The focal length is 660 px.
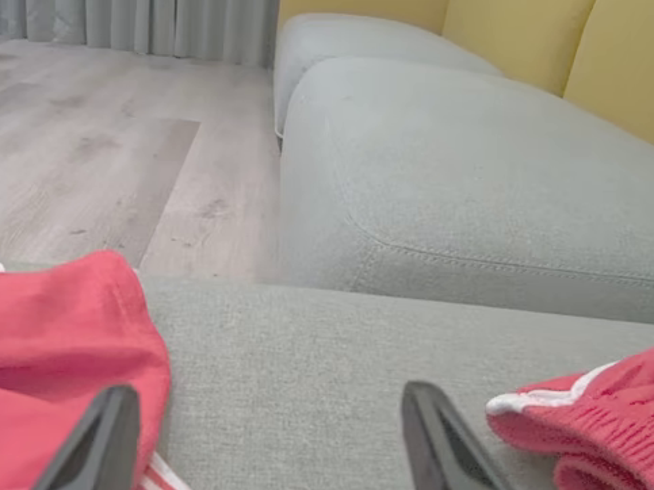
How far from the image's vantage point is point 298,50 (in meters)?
1.91

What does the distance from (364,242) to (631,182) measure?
1.146 ft

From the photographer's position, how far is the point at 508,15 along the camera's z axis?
2011 millimetres

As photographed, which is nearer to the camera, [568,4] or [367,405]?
[367,405]

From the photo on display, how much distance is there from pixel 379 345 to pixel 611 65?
1.29m

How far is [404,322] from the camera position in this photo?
35.4 cm

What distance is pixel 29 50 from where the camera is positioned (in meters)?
3.16

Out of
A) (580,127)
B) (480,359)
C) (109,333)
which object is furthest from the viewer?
(580,127)

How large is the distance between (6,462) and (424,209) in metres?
0.51

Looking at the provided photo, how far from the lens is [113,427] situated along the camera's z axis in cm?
8.5

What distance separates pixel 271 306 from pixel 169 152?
1.66 metres

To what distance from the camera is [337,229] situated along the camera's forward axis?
643 millimetres

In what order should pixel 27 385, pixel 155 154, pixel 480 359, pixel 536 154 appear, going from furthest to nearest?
pixel 155 154 > pixel 536 154 > pixel 480 359 > pixel 27 385

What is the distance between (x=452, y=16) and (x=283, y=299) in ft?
8.01

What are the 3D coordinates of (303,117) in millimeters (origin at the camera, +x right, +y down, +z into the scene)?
(-41, -212, 1166)

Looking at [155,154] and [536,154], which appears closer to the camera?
[536,154]

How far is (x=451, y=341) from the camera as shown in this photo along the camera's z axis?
33.6 centimetres

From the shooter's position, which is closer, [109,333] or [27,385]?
[27,385]

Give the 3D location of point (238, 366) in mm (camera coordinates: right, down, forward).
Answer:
(-38, 52, 280)

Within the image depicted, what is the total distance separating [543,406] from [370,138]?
640 millimetres

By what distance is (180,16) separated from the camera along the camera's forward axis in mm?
3504

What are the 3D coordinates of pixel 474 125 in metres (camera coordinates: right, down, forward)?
(0.190, -0.152, 0.918)

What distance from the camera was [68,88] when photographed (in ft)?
8.27
